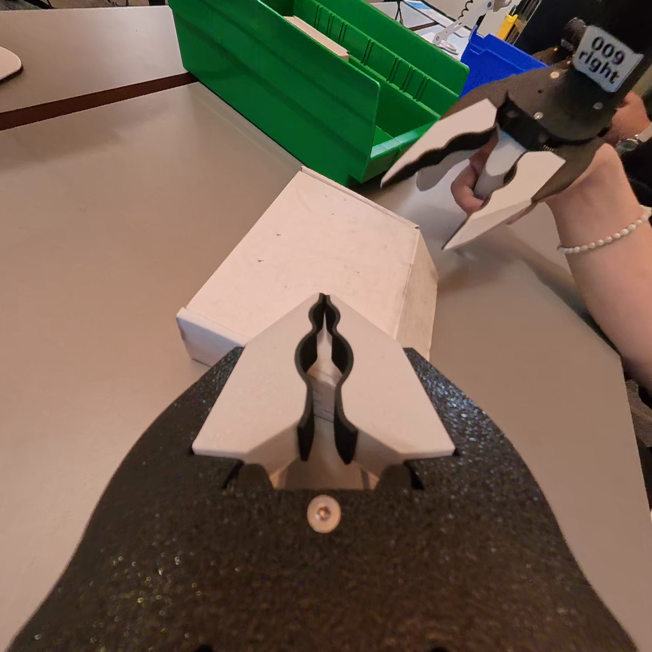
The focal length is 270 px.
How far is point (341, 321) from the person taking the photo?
0.364 ft

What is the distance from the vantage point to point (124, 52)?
1.049 feet

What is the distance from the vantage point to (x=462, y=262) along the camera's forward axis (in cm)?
30.3

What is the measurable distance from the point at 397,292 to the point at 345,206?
0.259ft

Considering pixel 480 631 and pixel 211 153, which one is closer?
pixel 480 631

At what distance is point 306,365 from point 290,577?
2.57 inches

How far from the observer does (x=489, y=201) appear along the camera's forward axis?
0.192m

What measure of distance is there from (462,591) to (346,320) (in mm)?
83

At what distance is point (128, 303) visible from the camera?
17.6 cm

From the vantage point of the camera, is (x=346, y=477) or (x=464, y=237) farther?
(x=464, y=237)

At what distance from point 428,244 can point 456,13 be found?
200.18 inches

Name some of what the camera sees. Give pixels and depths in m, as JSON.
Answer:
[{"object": "white label", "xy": [604, 60], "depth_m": 0.184}]

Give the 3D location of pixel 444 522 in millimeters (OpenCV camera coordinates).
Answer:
(21, 35, 49)

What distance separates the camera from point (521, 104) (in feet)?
0.666

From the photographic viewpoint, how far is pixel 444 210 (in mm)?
349

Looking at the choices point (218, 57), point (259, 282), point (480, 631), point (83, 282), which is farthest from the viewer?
point (218, 57)

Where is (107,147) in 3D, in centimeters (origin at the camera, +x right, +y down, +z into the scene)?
(-19.0, -15.5, 23.8)

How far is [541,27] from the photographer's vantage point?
79.5 cm
